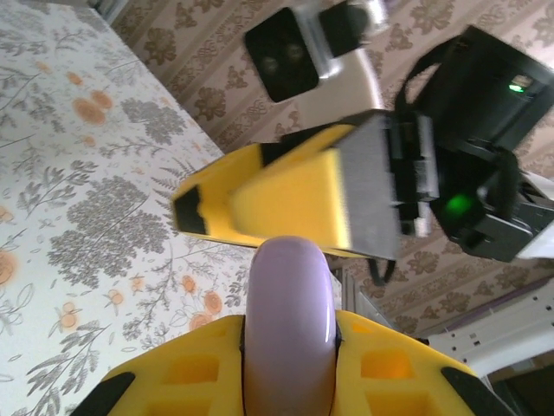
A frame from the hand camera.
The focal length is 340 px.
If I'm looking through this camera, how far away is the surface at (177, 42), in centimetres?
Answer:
approx. 63.9 centimetres
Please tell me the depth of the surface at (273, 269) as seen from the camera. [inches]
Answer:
approx. 2.9 inches
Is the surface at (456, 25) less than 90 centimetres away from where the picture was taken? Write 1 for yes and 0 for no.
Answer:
1
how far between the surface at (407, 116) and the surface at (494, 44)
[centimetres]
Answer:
approx. 7.2 centimetres
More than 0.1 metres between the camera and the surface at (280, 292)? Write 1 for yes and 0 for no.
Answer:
0
